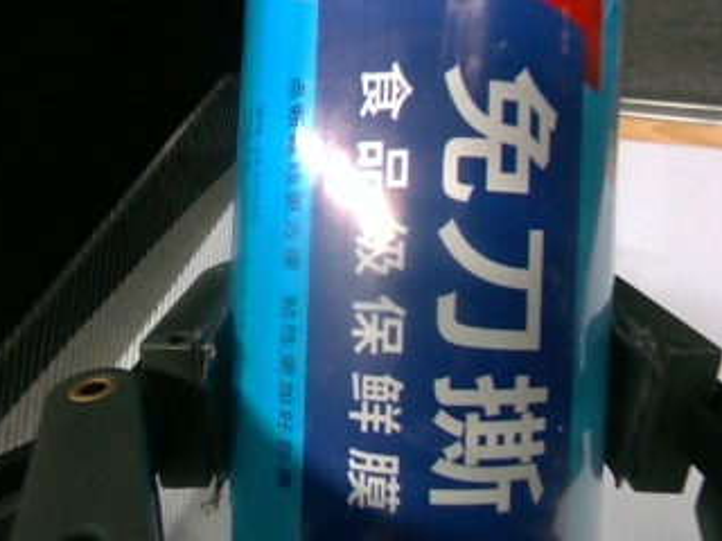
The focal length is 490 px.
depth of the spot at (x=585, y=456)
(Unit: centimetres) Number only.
6.3
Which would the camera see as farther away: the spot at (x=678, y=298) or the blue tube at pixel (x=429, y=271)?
spot at (x=678, y=298)
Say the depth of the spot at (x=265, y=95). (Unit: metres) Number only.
0.061
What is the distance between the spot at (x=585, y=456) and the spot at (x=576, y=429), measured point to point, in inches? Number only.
0.2
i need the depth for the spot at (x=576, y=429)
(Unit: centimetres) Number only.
6.1
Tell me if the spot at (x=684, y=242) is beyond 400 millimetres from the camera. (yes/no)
No
